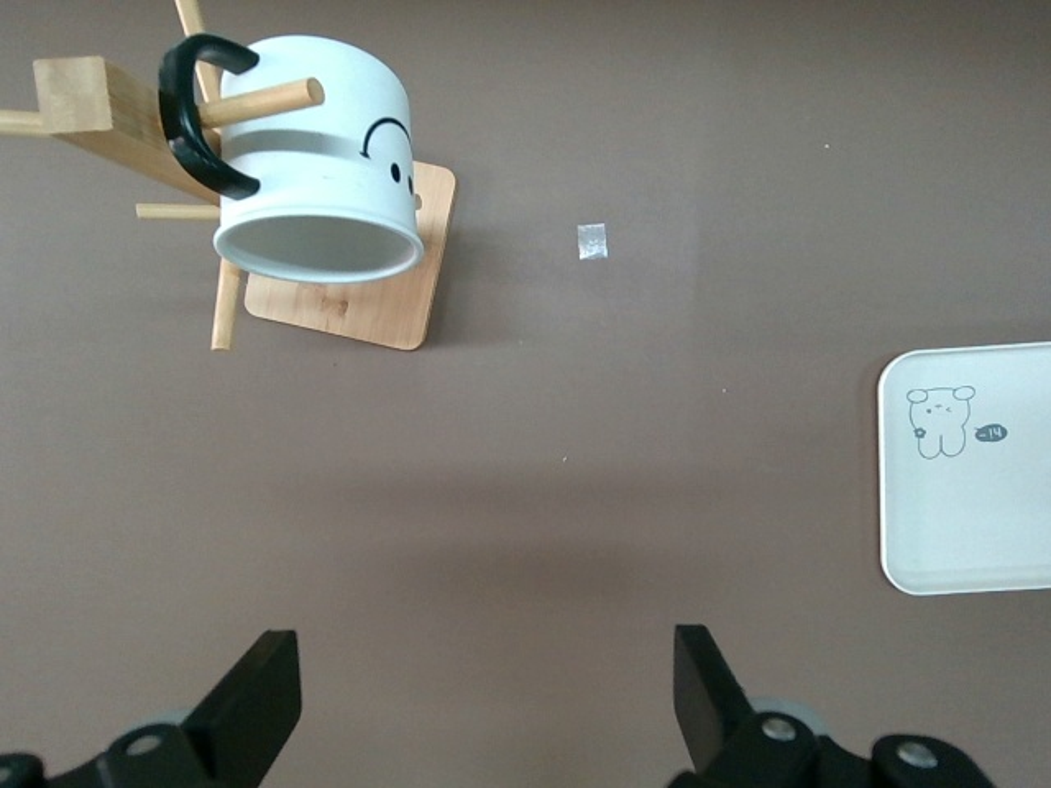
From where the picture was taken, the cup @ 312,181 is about 0.267 m away.
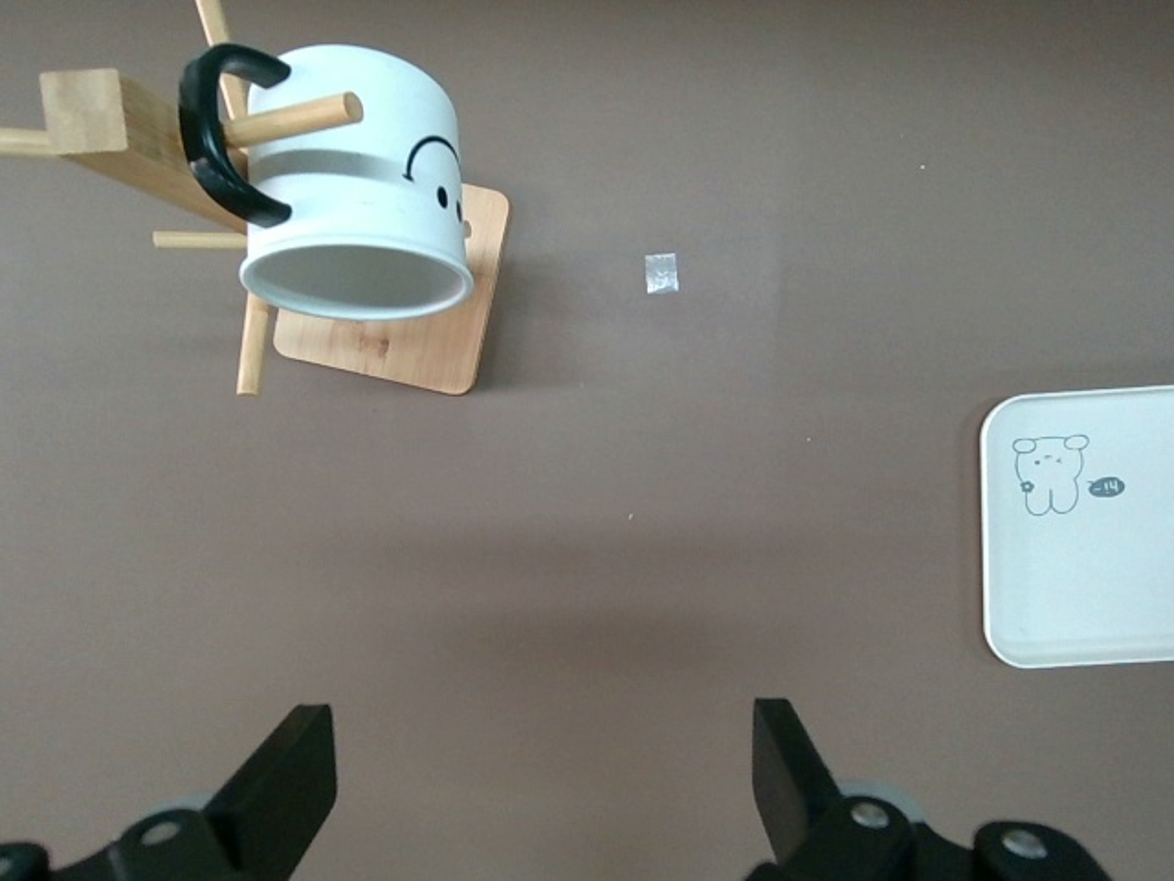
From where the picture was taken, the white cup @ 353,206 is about 0.268 m away.
